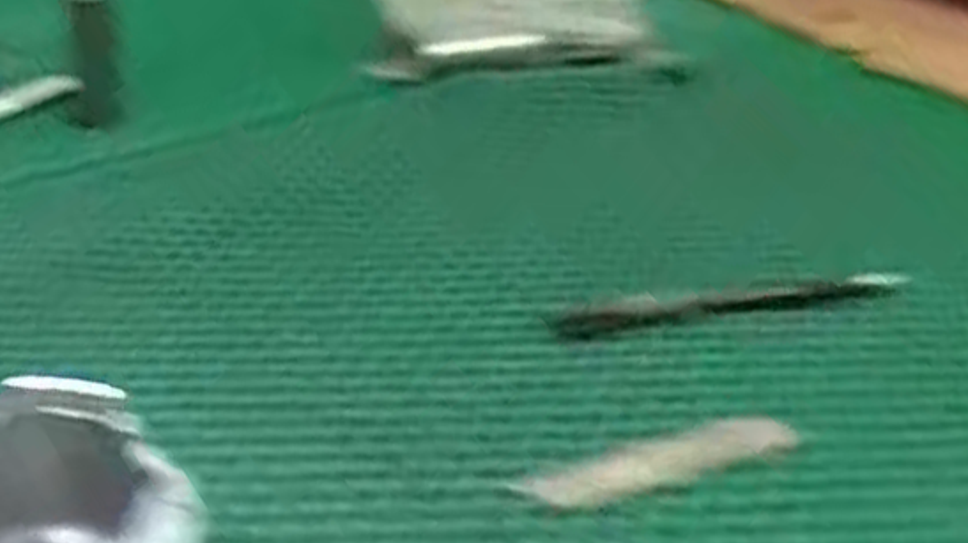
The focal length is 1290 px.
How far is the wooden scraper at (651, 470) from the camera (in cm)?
45.3
